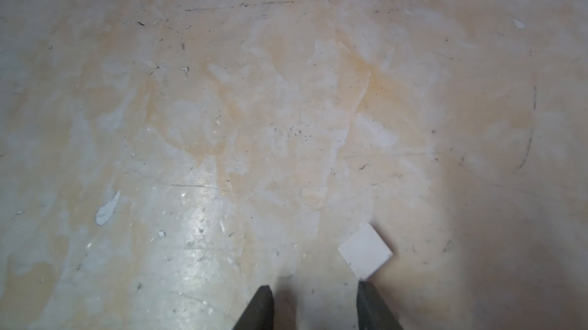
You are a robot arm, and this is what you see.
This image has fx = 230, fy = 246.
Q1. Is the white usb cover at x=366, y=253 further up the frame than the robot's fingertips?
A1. yes

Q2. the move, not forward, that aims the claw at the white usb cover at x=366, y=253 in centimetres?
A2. 2.4 cm to the right, 1.0 cm up

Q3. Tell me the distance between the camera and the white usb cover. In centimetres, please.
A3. 10.5 cm

